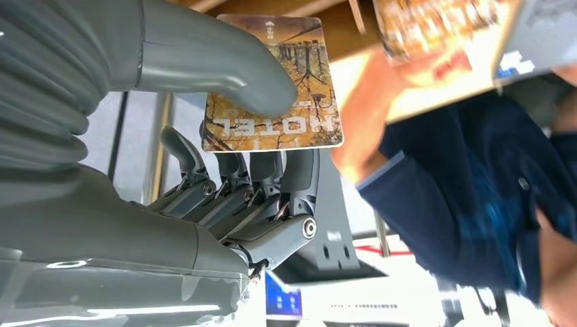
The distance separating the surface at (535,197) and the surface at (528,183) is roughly 23mm.
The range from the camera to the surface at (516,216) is 459mm.
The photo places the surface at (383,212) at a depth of 465mm.
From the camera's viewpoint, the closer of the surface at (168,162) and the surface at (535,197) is the surface at (535,197).
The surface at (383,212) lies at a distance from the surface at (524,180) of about 234mm.
